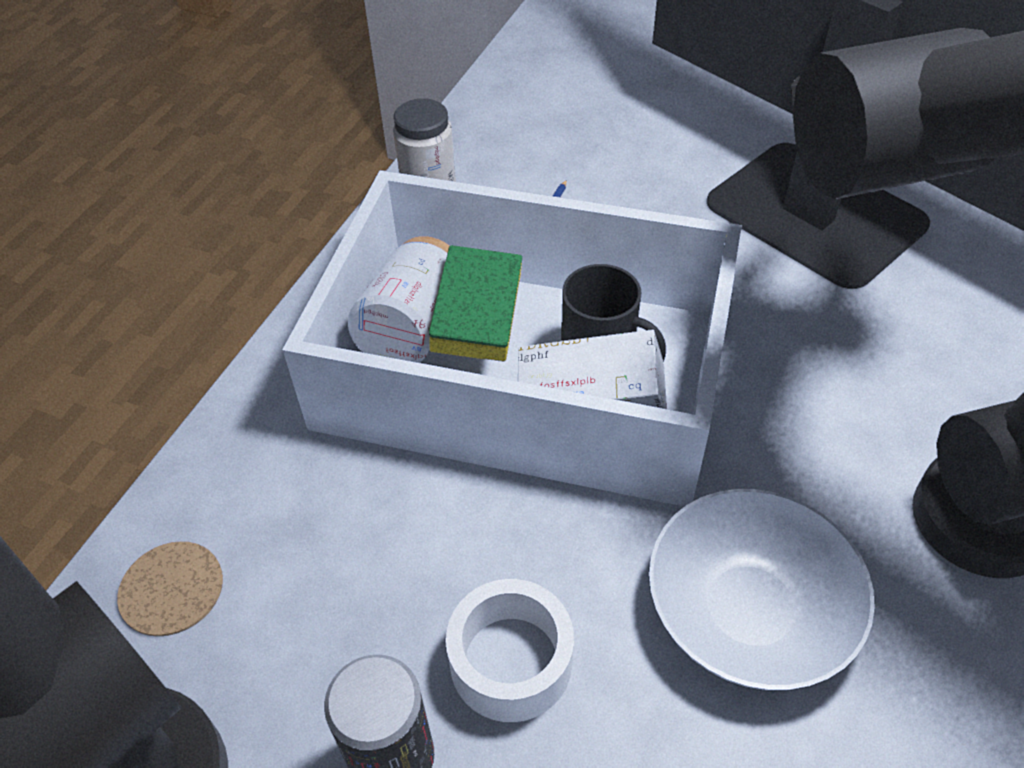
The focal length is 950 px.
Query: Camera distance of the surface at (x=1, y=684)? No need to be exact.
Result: 54 centimetres.
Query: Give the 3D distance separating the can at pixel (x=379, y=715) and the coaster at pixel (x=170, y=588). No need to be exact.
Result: 29 centimetres.
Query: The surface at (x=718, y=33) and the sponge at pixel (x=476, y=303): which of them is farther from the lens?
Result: The surface at (x=718, y=33).
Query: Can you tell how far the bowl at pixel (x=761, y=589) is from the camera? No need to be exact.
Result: 82 centimetres.
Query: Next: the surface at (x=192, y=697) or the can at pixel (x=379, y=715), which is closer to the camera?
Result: The can at pixel (x=379, y=715).
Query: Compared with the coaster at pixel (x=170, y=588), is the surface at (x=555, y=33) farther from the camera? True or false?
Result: True.
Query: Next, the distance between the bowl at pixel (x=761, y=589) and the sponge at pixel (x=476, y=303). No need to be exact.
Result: 36 centimetres.
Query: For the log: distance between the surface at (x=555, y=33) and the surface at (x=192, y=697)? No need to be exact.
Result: 104 centimetres.
